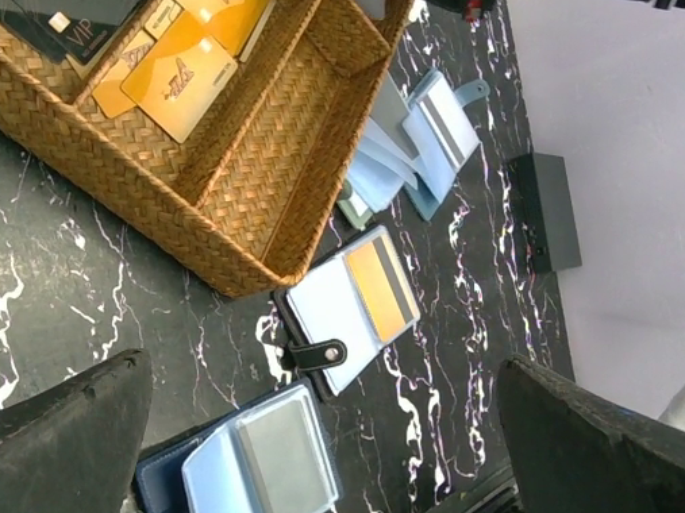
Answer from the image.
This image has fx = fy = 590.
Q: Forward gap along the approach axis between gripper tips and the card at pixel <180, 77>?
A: Around 29.6 centimetres.
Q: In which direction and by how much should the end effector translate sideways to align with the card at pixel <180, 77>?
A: Left by 10.4 centimetres.
